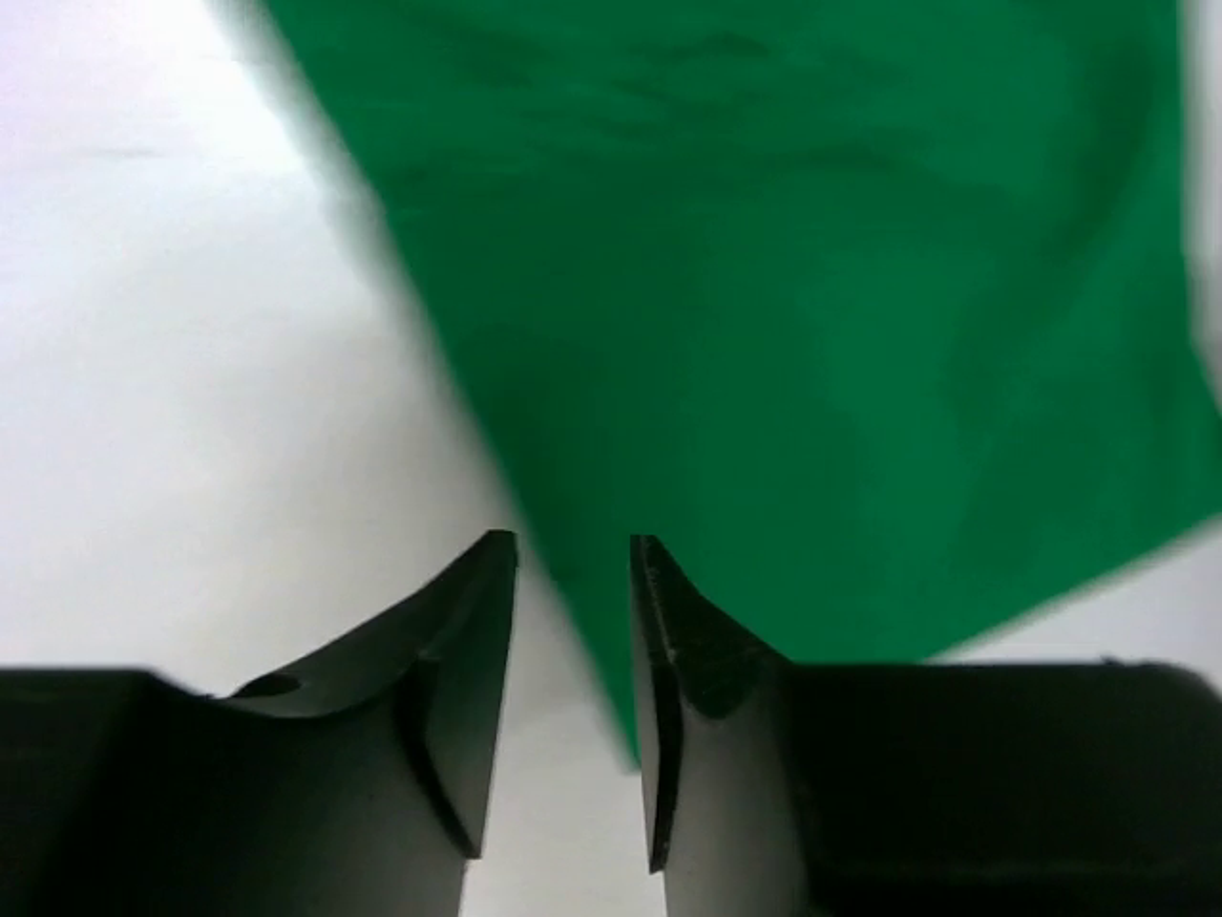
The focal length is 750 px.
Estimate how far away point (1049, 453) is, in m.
0.24
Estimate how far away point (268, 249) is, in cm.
19.3
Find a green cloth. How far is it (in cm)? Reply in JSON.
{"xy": [804, 287], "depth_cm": 21.2}
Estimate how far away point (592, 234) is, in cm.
20.2
